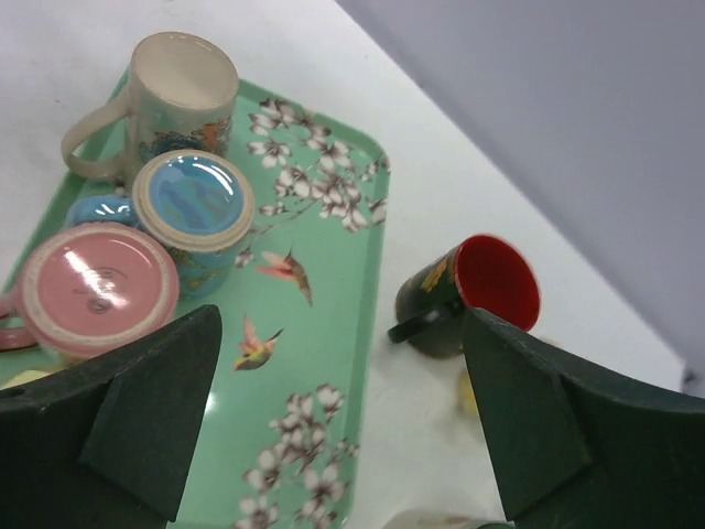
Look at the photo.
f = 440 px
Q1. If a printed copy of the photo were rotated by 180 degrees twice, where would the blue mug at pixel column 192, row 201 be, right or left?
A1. Left

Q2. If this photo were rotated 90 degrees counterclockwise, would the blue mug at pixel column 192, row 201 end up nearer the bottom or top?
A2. Bottom

